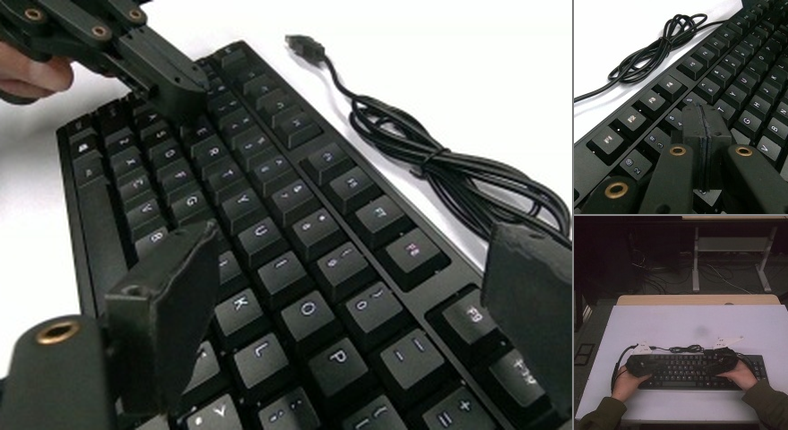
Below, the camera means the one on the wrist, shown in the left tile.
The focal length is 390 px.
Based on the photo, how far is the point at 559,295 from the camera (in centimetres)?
6.4

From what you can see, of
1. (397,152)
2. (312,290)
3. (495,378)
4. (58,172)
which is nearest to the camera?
(495,378)

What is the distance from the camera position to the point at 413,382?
0.10 m

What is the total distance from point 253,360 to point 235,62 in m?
0.18

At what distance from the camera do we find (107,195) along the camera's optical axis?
7.45 inches

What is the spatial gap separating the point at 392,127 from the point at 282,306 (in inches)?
4.55

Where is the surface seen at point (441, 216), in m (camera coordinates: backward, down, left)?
(-0.161, 0.000, -0.065)

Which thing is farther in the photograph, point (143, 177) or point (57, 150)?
point (57, 150)

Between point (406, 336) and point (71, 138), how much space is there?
0.21 metres

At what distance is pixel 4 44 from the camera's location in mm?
176

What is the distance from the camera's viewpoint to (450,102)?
203mm

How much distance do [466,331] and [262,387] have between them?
61 mm

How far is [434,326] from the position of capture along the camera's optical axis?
0.376 feet

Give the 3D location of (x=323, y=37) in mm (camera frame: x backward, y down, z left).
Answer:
(-274, -125, -27)

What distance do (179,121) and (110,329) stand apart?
14.8cm

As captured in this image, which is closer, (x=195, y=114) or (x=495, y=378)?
(x=495, y=378)

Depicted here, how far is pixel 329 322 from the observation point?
12.1 cm

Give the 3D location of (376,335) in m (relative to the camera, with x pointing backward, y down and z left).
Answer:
(-0.116, 0.036, -0.027)

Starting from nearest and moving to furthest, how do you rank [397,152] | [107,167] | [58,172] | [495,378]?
[495,378] < [397,152] < [107,167] < [58,172]

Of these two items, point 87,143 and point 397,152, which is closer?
point 397,152

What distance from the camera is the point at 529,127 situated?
180 mm

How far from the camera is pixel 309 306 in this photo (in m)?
0.13
